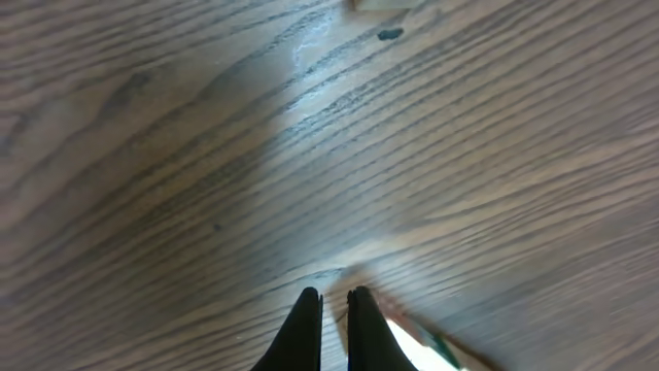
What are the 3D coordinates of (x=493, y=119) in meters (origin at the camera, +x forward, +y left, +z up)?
(0.184, -0.090, 0.037)

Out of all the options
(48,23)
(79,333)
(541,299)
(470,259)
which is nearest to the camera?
(48,23)

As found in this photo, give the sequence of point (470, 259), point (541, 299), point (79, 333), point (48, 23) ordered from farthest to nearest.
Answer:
point (541, 299) > point (470, 259) > point (79, 333) > point (48, 23)

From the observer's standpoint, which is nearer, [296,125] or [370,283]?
[296,125]

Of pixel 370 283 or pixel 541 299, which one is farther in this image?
pixel 541 299

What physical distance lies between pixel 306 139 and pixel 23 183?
0.422 ft

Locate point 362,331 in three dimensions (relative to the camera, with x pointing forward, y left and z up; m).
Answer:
(0.068, -0.007, -0.030)

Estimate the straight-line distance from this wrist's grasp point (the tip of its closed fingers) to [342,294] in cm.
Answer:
10.3

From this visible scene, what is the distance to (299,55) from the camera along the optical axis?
157 millimetres

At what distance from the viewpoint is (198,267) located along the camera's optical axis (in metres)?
0.173

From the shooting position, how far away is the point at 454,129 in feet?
0.595

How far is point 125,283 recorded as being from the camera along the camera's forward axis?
0.168 meters

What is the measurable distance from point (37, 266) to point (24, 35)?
10.3 centimetres

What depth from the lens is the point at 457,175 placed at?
189mm

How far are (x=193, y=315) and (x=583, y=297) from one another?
25.8cm

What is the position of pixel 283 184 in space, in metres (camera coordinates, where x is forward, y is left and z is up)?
(0.171, 0.024, 0.001)

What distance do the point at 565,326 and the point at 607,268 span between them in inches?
1.96

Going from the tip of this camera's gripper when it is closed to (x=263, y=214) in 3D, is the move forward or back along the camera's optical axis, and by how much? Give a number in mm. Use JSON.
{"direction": "forward", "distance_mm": 78}

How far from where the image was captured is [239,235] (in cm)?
17.3

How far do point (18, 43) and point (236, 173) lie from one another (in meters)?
0.100

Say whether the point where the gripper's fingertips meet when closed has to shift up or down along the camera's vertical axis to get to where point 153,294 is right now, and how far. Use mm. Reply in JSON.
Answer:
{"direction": "down", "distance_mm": 22}

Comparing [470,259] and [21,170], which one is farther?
[470,259]

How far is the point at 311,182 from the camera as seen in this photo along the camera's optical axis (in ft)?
0.569

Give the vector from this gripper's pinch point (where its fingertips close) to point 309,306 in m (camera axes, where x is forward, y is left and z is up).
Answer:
(-0.016, 0.004, 0.005)

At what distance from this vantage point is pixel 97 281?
0.165 m

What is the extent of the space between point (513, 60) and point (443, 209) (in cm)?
8.9

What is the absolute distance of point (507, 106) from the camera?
184 mm
